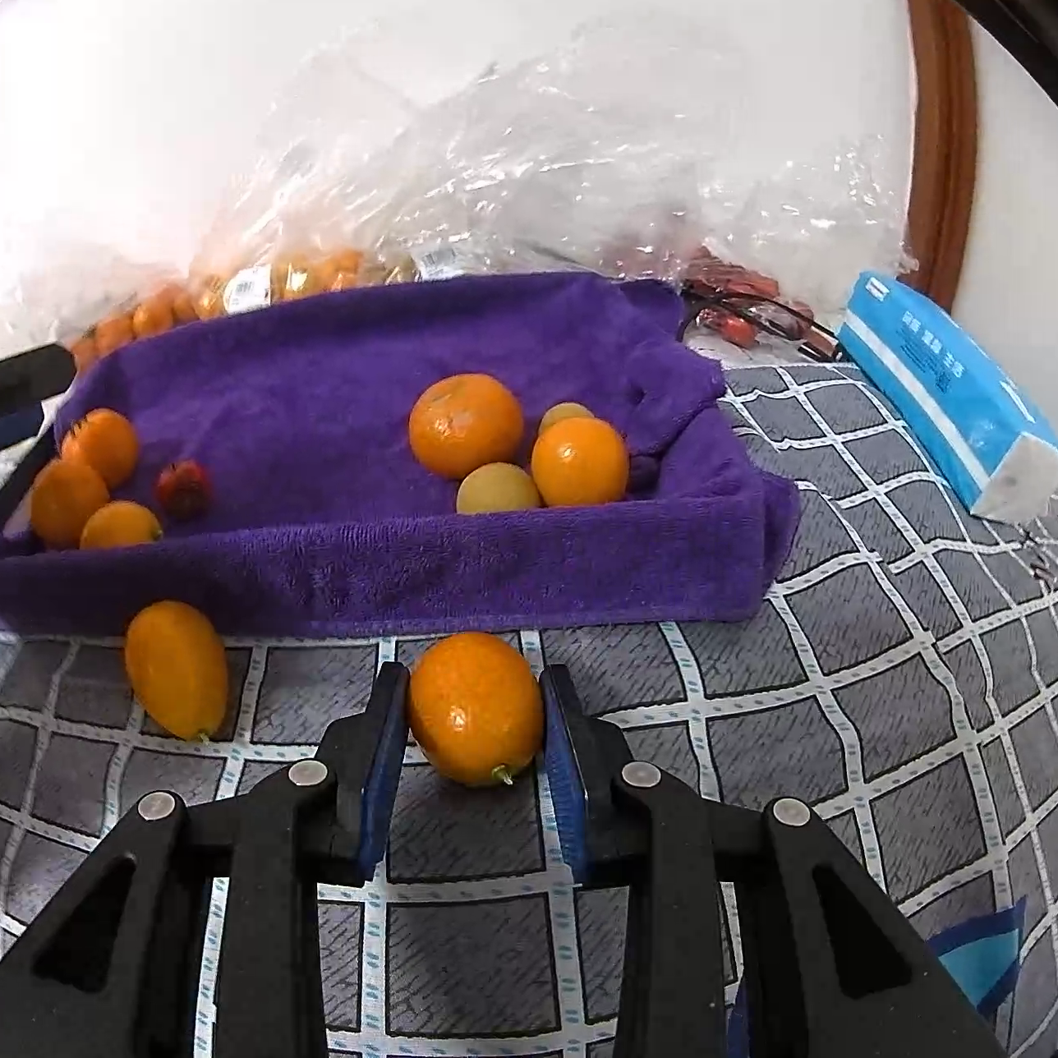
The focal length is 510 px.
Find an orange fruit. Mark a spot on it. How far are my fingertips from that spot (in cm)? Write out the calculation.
Where the fingertips would meet: pixel (479, 689), depth ≈ 12.9 cm
Orange fruit: pixel (466, 421), depth ≈ 16.9 cm
Ahead = object depth - fingertip depth = 16.9 - 12.9 = 4.0 cm
Right of the fingertips ≈ -0.4 cm
Down from the fingertips ≈ -8.0 cm
Straight-line distance = √(ahead² + right² + down²) = √(4.0² + (-0.4)² + (-8.0)²) = 9.0 cm
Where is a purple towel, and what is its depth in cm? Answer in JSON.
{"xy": [325, 533], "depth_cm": 12.8}
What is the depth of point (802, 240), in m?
0.282
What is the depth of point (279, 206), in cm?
31.5
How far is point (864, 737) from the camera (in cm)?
10.4
